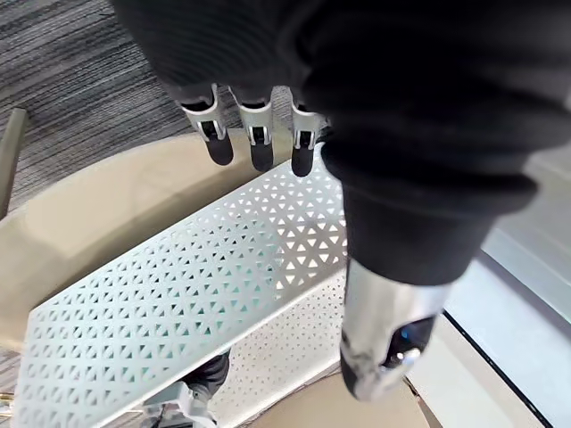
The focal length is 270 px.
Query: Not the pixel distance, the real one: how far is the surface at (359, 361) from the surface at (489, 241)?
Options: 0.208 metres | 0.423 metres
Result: 0.423 metres
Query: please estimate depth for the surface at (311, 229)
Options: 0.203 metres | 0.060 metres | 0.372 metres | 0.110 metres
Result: 0.203 metres
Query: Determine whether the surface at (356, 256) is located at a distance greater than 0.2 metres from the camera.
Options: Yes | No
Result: No
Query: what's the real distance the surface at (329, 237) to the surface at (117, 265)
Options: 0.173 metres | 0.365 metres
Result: 0.173 metres
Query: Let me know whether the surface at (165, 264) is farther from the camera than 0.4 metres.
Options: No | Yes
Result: No
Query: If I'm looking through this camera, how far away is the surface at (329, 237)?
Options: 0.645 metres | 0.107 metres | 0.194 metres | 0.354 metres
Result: 0.194 metres
